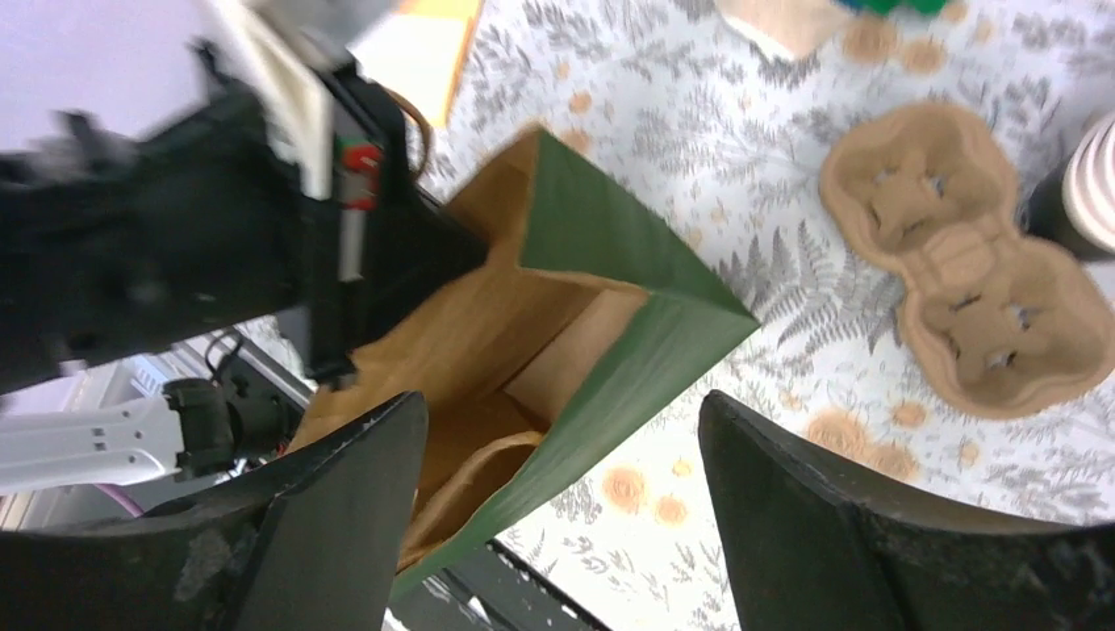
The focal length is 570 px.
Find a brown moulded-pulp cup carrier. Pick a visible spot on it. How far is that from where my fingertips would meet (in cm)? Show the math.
Where the fingertips would meet: at (559, 392), depth ≈ 14.9 cm
Brown moulded-pulp cup carrier: at (1005, 312), depth ≈ 39.2 cm
Forward = object depth - fingertip depth = 39.2 - 14.9 = 24.3 cm
Right of the fingertips ≈ 30.9 cm
Down from the fingertips ≈ -2.5 cm
Distance = sqrt(forward^2 + right^2 + down^2) = sqrt(24.3^2 + 30.9^2 + (-2.5)^2) = 39.4 cm
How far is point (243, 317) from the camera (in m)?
0.166
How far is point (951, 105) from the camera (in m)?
0.376
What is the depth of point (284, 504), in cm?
7.7
